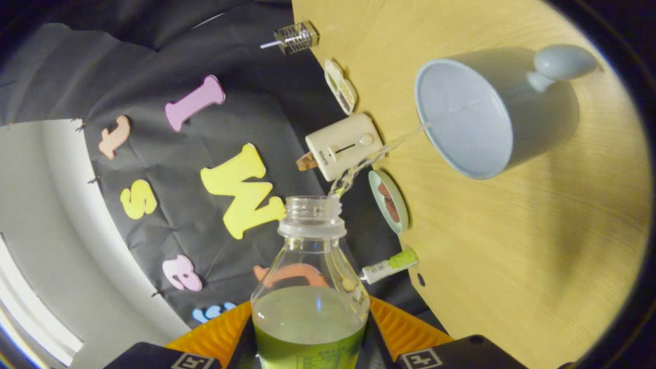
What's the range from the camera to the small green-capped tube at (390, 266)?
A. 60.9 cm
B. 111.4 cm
A
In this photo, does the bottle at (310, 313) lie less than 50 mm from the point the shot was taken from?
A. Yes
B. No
B
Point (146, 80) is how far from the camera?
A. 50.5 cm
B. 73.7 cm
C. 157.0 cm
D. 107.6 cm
B
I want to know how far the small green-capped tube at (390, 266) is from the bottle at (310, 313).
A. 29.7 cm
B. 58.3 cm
B
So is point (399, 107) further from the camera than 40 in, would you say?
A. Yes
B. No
B
